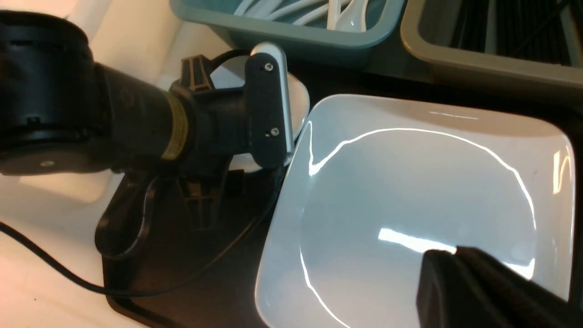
Prompt: Locate a plate with one point. Don't guess: give "none" if it isn't shown.
Response: <418, 191>

